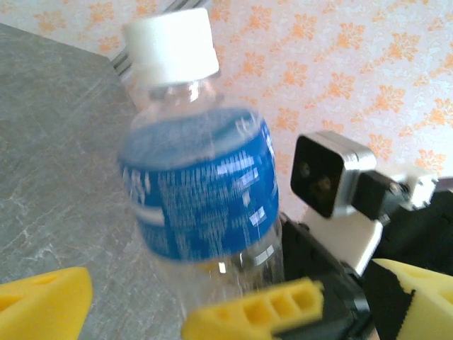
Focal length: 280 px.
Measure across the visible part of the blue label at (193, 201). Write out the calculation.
Physical span ≈ 5.6 cm
Edge pixels: (136, 216), (275, 181)
Span in pixels = √((275 − 136)² + (216 − 181)²) = 143 px
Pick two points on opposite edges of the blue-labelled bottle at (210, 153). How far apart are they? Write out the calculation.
Physical span ≈ 5.7 cm
Edge pixels: (124, 179), (269, 136)
Span in pixels = √((269 − 124)² + (179 − 136)²) = 151 px
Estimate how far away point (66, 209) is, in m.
0.381
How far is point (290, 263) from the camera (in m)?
0.179
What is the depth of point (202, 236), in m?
0.102
